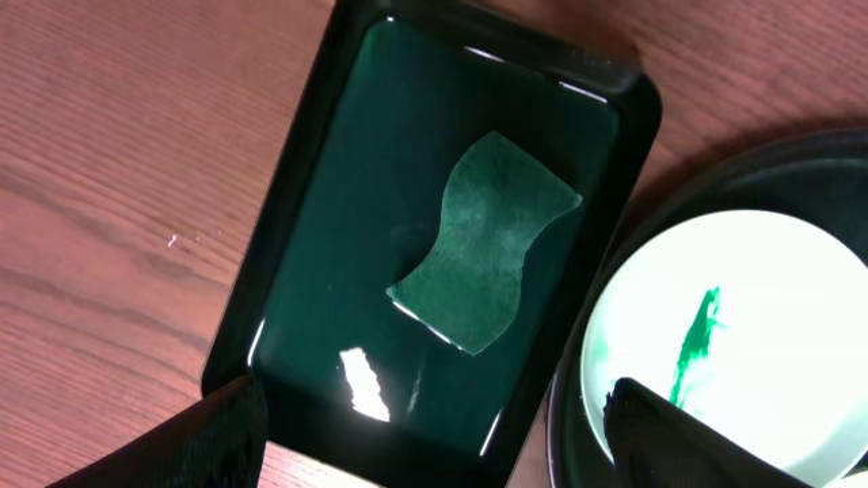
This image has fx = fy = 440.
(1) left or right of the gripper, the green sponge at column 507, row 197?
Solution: right
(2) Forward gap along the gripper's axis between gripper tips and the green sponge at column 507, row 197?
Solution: 16.7 centimeters
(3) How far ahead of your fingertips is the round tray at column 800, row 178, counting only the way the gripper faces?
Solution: 19.3 centimeters
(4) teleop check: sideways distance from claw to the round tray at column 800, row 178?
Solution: 22.8 centimeters right
